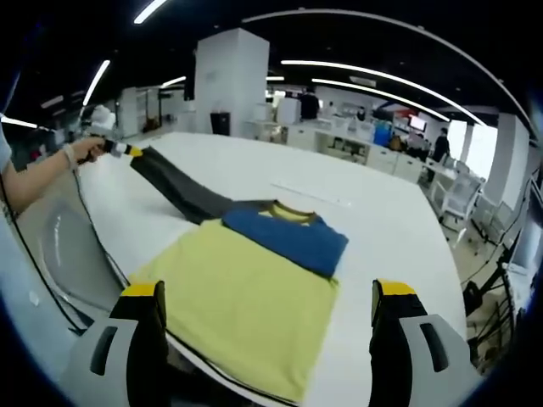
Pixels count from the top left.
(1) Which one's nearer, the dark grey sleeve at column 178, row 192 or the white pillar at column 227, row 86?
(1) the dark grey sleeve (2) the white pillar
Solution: 1
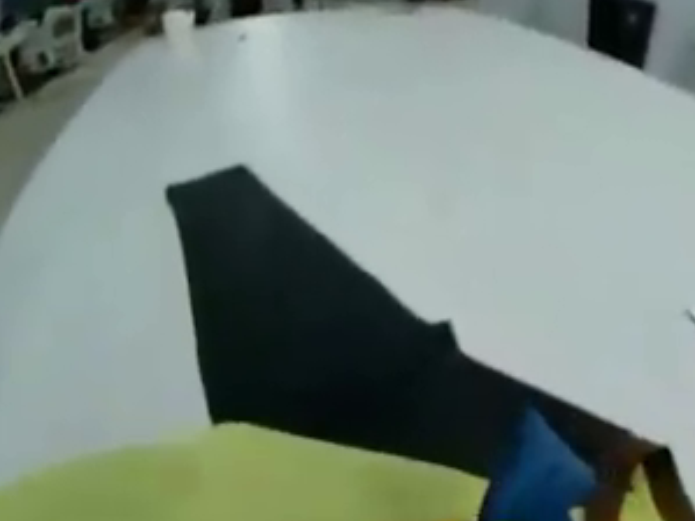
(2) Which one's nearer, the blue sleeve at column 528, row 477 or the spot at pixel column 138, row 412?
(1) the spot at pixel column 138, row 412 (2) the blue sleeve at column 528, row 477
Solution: 2
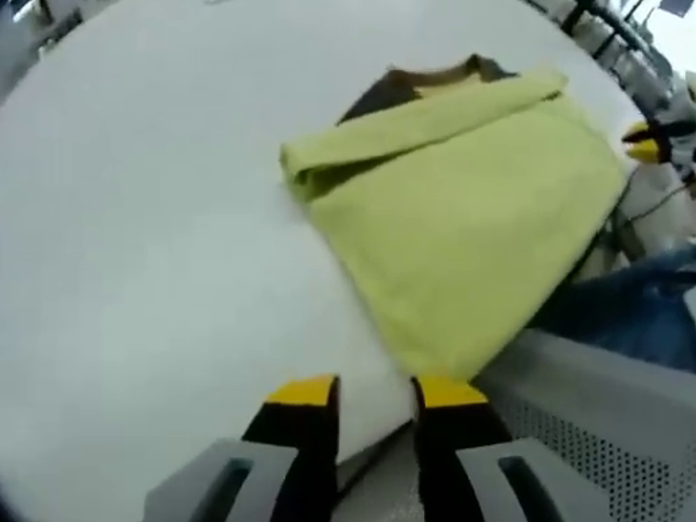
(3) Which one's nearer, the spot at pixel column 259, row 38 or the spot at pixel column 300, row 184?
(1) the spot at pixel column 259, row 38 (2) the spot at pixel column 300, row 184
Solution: 2
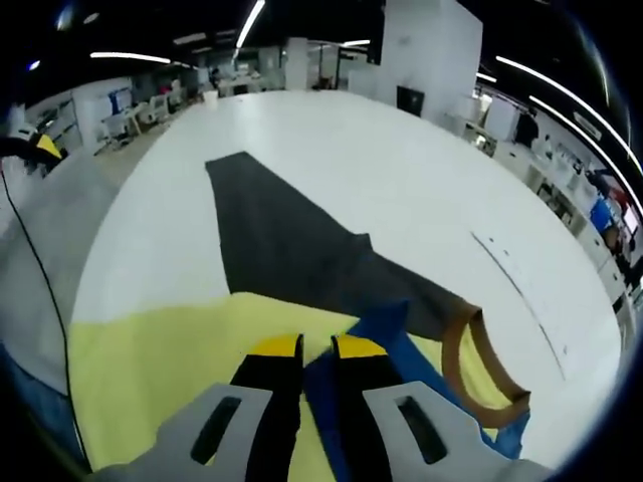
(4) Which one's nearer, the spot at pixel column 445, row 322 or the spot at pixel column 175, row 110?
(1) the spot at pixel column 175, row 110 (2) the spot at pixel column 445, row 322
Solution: 2
